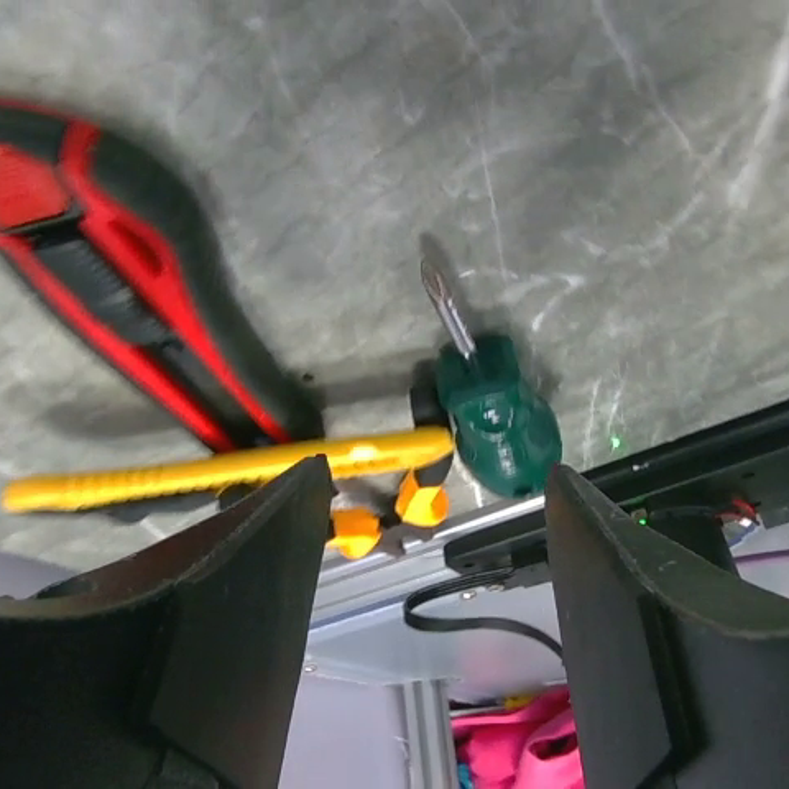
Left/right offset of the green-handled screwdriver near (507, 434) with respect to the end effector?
right by 1.9 centimetres
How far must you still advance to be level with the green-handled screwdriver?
approximately 3.3 centimetres
